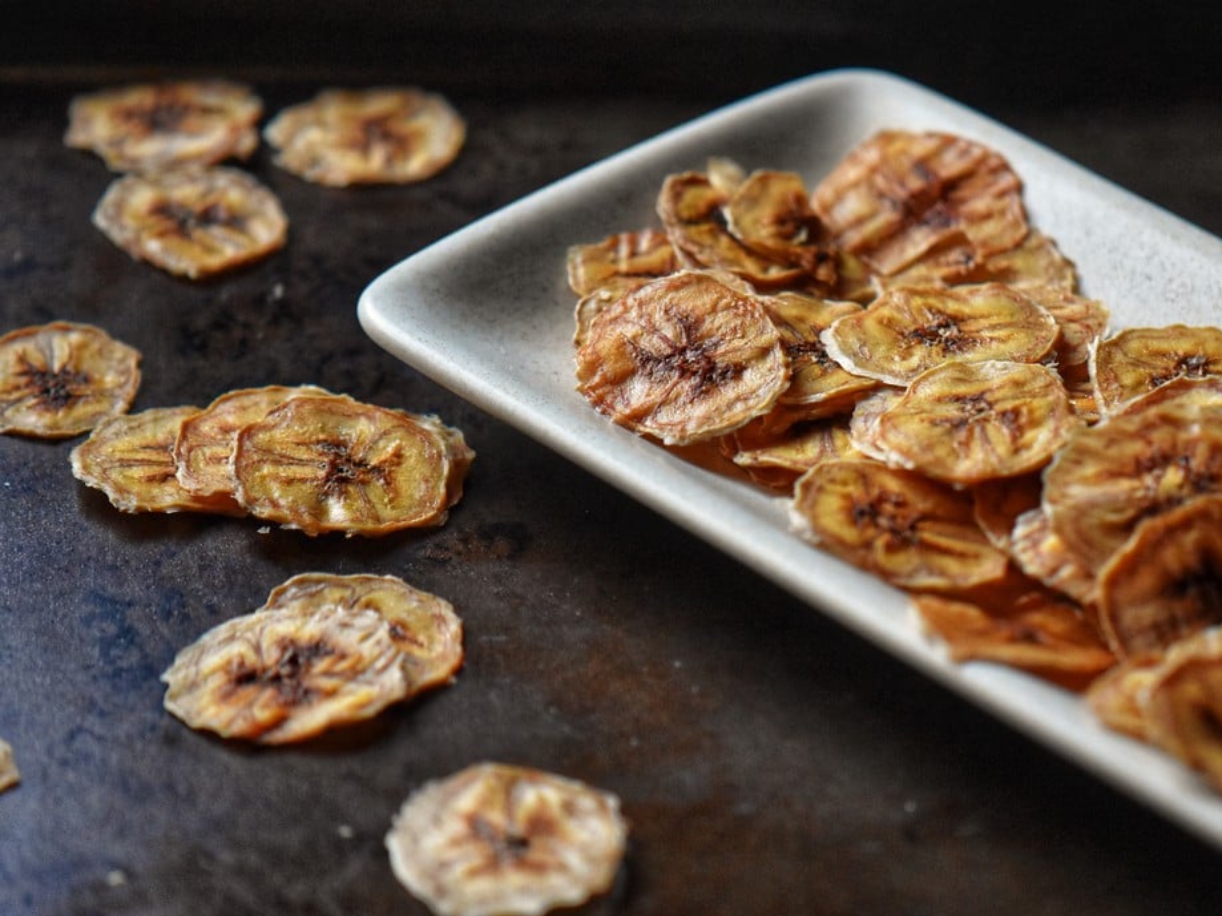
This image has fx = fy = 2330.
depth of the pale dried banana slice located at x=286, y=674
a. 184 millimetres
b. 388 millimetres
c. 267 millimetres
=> c.
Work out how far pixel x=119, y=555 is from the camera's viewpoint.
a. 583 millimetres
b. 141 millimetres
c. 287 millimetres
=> c.
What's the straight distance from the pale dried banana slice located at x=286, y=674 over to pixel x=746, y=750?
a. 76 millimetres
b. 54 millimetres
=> b.
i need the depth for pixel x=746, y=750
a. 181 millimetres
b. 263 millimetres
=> b.
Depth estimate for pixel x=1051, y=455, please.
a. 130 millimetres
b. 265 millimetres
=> b.
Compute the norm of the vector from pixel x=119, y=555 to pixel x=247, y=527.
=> 16 millimetres.
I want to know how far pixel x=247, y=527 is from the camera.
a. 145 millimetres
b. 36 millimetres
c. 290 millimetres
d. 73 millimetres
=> c.
